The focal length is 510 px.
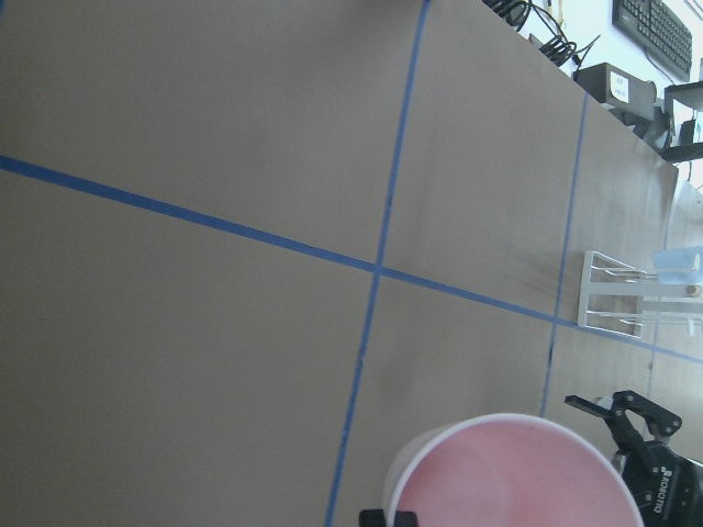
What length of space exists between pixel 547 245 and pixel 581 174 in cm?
16.3

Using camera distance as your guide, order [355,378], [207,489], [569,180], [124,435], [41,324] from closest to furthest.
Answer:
1. [41,324]
2. [124,435]
3. [207,489]
4. [355,378]
5. [569,180]

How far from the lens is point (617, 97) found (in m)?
1.03

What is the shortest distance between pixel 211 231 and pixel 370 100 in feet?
0.80

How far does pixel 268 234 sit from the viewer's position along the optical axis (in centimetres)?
49.4

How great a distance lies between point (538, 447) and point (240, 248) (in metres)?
0.33

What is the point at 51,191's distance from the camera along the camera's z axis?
38.0 centimetres

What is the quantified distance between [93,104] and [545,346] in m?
0.69

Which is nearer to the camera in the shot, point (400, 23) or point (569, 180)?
point (400, 23)

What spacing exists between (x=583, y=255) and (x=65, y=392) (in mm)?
794

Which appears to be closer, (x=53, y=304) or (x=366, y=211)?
(x=53, y=304)

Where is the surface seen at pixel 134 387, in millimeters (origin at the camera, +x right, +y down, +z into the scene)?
(-178, 99, 418)

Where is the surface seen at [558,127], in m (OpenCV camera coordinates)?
(0.332, -0.223, 0.822)

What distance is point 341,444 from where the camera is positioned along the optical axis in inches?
21.70

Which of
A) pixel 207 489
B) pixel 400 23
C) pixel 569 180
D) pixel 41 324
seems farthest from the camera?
pixel 569 180

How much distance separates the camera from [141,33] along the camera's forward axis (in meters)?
0.42

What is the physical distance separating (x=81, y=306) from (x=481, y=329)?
19.58 inches

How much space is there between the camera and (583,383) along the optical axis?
0.88 meters

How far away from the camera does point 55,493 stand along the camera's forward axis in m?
0.38

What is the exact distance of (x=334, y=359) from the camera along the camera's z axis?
1.785ft

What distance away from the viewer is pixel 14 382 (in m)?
0.37

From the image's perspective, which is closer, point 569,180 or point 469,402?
point 469,402

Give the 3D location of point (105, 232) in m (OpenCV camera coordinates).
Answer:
(-0.195, -0.027, 0.404)
